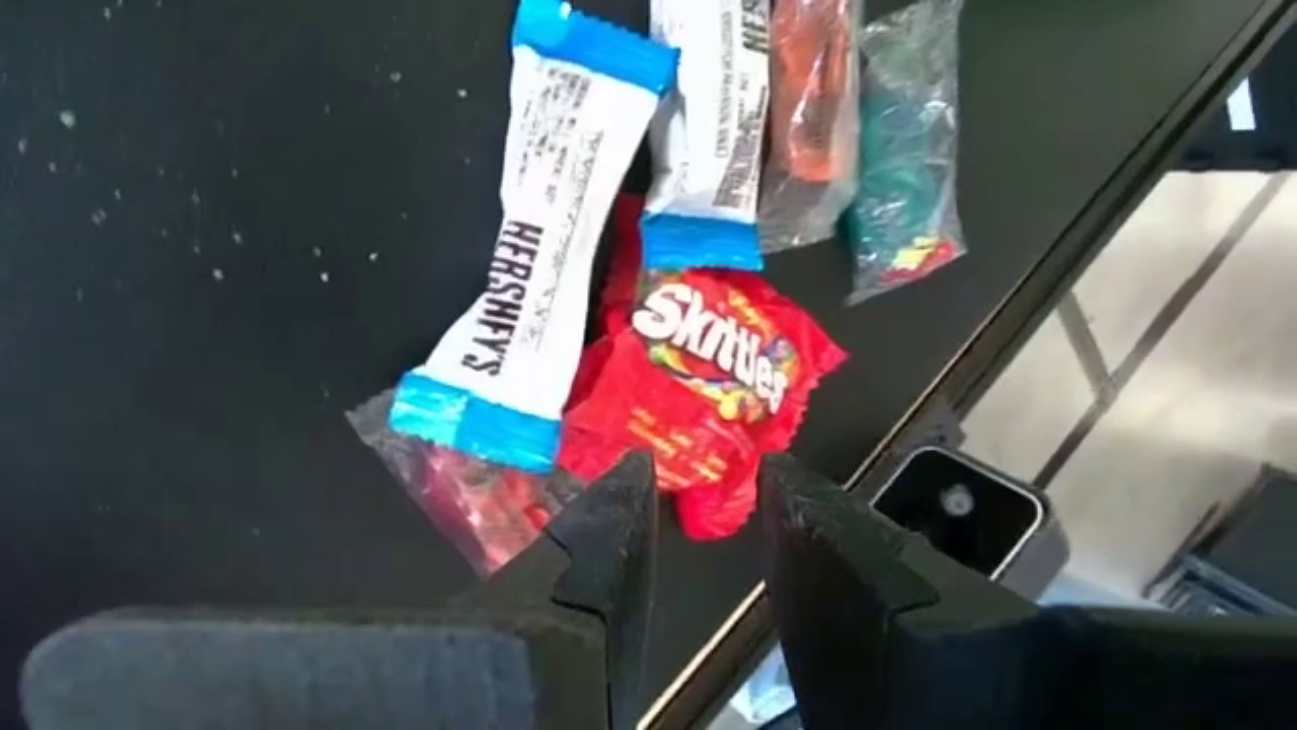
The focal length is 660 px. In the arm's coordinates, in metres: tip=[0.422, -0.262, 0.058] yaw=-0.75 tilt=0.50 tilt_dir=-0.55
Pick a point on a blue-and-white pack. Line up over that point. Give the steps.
Blue-and-white pack: at (483, 396)
Spot straight below the gripper: (615, 417)
Offset right in the image ≈ -0.028 m
Offset up in the image ≈ 0.008 m
Image right, in the arm's axes = (cos(yaw), sin(yaw)) = (cos(-0.75), sin(-0.75)) = (0.732, -0.682)
Image up, in the arm's axes = (-sin(yaw), cos(yaw)) = (0.682, 0.732)
Move = offset right * image right + offset up * image up = -0.028 * (0.732, -0.682) + 0.008 * (0.682, 0.732) = (-0.015, 0.025) m
Goal = tip + move = (0.422, -0.262) + (-0.015, 0.025) = (0.407, -0.237) m
Distance to move = sqrt((-0.015)^2 + 0.025^2) = 0.029 m
Lined up before moving (within 0.02 m)? 0.029 >= 0.02, so no
